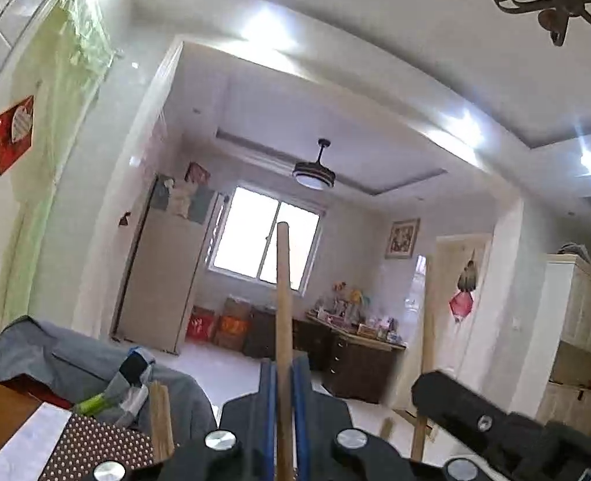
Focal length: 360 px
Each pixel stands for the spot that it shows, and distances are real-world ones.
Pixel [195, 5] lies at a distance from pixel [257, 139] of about 2.5 m.
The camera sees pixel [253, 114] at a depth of 3.7 m.
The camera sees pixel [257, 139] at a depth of 4.3 m.
